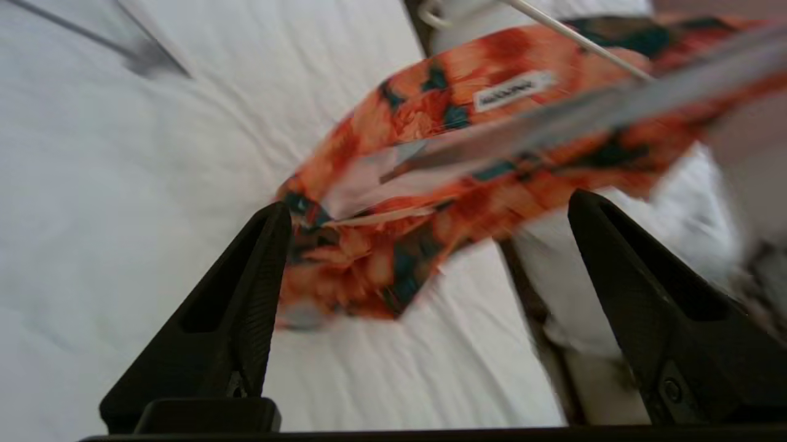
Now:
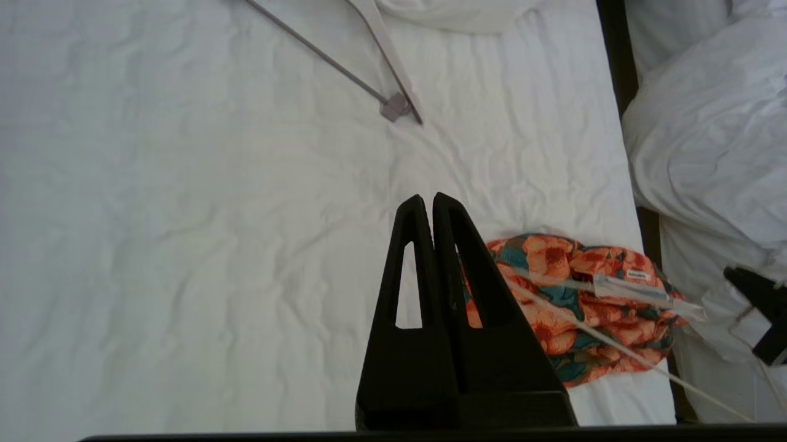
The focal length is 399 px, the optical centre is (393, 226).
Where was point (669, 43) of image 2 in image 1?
out of view
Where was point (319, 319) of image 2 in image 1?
[94, 338]
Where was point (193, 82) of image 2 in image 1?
out of view
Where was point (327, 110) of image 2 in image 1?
[38, 72]
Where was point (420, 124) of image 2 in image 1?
[186, 75]
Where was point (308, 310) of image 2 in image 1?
[73, 331]
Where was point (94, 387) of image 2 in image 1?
out of view
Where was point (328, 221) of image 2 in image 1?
[77, 215]
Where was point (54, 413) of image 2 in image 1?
out of view
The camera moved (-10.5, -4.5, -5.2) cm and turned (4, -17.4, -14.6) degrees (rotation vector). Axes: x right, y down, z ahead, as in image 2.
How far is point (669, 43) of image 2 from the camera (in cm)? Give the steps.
Match in image 1: out of view, so can't triangulate
Depth ≈ 133.4 cm
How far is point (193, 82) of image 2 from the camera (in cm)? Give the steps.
Match in image 1: out of view, so can't triangulate
Depth ≈ 57.5 cm
